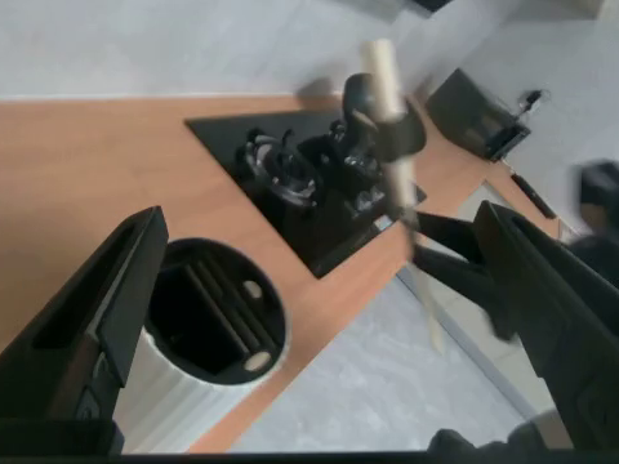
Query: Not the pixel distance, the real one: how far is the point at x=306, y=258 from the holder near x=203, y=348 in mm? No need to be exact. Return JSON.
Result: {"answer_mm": 471}
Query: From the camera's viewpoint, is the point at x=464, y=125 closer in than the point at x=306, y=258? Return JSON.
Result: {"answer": false}
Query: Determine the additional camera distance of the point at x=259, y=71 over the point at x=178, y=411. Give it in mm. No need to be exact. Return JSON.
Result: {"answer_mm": 651}
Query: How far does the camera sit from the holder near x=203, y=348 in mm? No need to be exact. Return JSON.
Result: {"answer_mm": 307}
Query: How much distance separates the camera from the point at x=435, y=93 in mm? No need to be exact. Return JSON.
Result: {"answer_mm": 1866}
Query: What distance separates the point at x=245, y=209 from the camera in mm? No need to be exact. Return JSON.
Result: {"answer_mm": 776}
